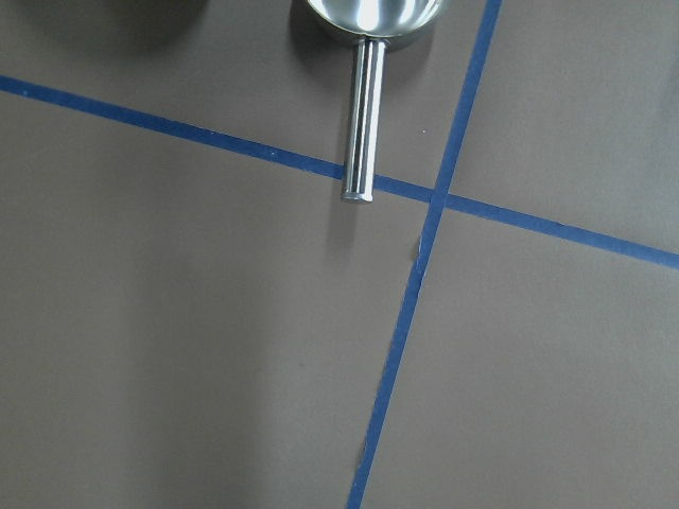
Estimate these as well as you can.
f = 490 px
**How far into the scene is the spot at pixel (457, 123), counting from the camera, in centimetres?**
About 33.7 cm.

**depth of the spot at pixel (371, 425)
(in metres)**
About 0.353 m.

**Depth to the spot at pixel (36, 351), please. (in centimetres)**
About 34.1 cm.

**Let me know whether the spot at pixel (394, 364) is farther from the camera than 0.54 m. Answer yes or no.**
No.

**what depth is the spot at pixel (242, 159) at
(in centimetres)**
About 33.4 cm.

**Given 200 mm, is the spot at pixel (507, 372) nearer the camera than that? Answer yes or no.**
No.

